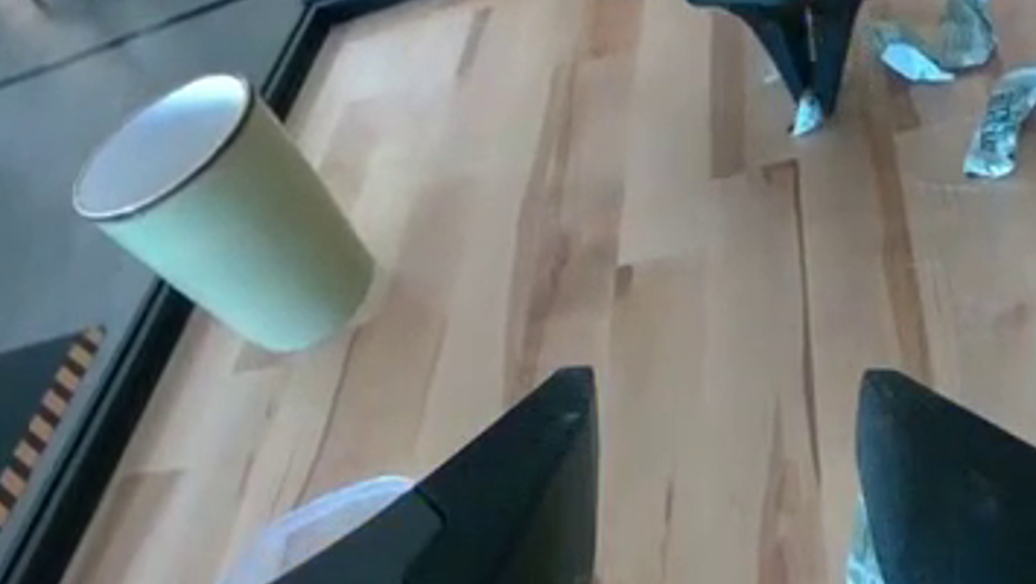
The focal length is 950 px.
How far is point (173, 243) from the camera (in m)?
0.42
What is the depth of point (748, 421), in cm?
35.5
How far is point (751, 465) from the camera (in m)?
0.34
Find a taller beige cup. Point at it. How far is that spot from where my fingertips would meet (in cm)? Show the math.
Where the fingertips would meet: pixel (732, 410), depth ≈ 11.0 cm
Taller beige cup: pixel (199, 191), depth ≈ 40.9 cm
Ahead = object depth - fingertip depth = 40.9 - 11.0 = 29.9 cm
Right of the fingertips ≈ -20.3 cm
Down from the fingertips ≈ -4.3 cm
Total distance = sqrt(ahead^2 + right^2 + down^2) = sqrt(29.9^2 + (-20.3)^2 + (-4.3)^2) = 36.4 cm
